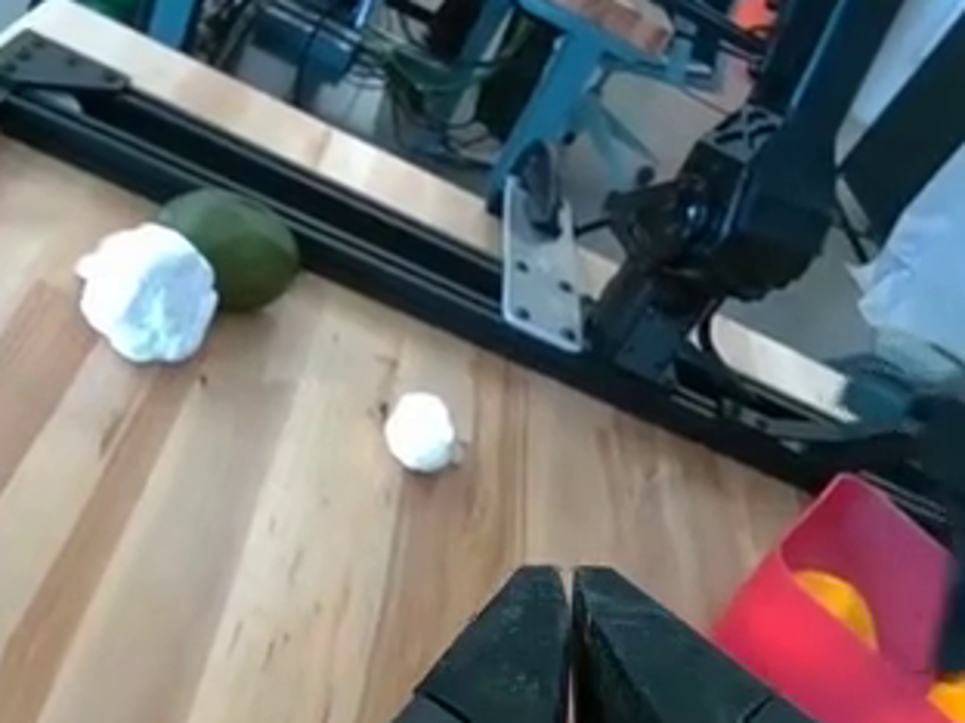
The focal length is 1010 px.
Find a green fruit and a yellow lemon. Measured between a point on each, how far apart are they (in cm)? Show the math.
Green fruit: pixel (233, 230), depth ≈ 46.3 cm
Yellow lemon: pixel (830, 588), depth ≈ 46.1 cm
Offset in the image plane ≈ 32.2 cm
Depth offset = 46.3 − 46.1 = 0.2 cm
Total distance = √(offset in the image plane² + depth offset²) = √(32.2² + 0.2²) = 32.2 cm
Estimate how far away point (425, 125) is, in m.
2.582
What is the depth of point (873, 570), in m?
0.520
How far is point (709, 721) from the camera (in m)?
0.069
